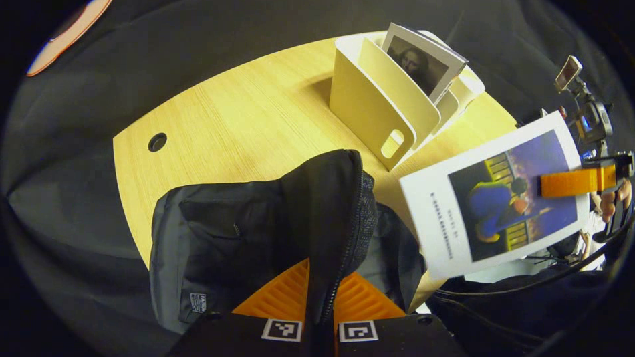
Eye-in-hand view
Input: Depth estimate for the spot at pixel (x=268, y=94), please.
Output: Approximately 48.6 cm.
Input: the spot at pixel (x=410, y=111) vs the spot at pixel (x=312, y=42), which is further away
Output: The spot at pixel (x=312, y=42).
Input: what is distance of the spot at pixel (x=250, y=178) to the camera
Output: Approximately 39.1 cm.
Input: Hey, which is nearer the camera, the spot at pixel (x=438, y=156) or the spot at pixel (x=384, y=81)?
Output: The spot at pixel (x=384, y=81).
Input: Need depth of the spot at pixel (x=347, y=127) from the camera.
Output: Approximately 46.0 cm.
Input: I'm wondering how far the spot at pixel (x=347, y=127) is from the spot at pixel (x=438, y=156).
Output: Approximately 23.5 cm.
